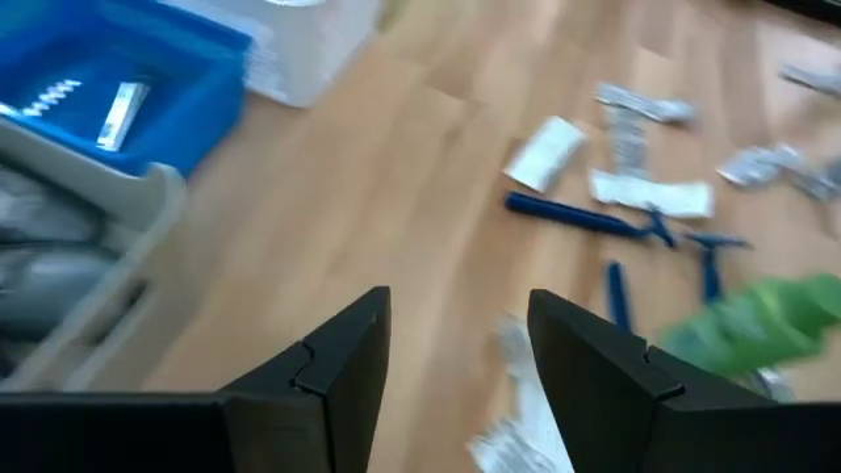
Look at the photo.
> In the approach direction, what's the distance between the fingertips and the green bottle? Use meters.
0.072
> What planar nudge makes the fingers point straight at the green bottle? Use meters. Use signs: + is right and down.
[+0.144, +0.049]
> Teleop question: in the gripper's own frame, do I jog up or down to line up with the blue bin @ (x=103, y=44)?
up
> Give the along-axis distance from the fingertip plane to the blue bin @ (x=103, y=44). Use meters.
0.232
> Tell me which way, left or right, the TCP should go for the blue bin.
left
